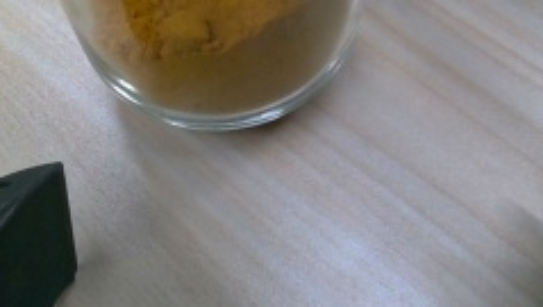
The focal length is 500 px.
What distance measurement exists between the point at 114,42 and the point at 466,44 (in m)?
0.112

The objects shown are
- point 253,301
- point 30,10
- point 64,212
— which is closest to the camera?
point 64,212

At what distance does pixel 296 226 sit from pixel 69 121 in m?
0.073

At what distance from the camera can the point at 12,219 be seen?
0.074 metres

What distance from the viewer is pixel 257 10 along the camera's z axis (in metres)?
0.099

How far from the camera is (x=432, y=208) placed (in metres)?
0.134

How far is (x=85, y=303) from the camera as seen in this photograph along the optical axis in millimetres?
120

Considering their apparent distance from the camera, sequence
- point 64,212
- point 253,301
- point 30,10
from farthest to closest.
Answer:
point 30,10 → point 253,301 → point 64,212

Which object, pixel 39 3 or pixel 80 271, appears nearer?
pixel 80 271

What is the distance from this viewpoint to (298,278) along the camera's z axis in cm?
12.5

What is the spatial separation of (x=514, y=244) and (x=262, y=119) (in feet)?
0.244

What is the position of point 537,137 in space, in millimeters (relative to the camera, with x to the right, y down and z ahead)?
(78, -5, 145)

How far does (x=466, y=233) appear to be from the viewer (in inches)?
5.16

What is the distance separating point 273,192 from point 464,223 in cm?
5.2

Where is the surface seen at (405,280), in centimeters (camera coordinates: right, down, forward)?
(3.4, 3.2, 12.5)

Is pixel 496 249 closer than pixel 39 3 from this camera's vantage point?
Yes

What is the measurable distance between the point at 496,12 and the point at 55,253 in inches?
6.07

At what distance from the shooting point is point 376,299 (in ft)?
0.402

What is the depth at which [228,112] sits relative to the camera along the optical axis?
5.09 inches

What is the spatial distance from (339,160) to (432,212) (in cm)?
2.9

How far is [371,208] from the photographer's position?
13.4 cm

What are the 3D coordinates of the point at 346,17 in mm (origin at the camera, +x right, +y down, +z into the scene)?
(18, -34, 122)

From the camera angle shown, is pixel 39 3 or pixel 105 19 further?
pixel 39 3
